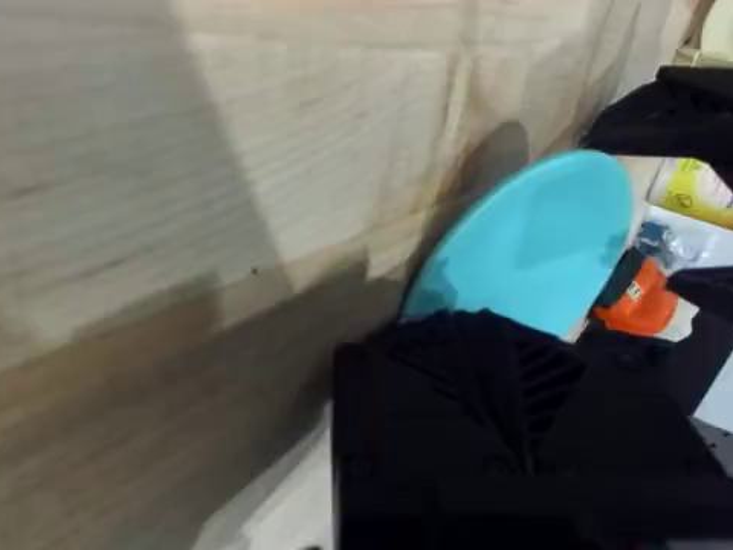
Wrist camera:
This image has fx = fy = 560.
[request] As seen in the photo, which lies farther from the camera: the plate at (530,236) or the surface at (119,83)?
[reply] plate at (530,236)
[request] need distance the surface at (119,83) to the plate at (530,236)
(in inches)
[reply] 6.5
[request] I'm wondering how far the surface at (541,456) is from the surface at (225,223). (in inches)
[reply] 3.5
[request] Is the surface at (312,49) nearer the camera than the surface at (425,74), or is it the reverse?
[reply] surface at (312,49)
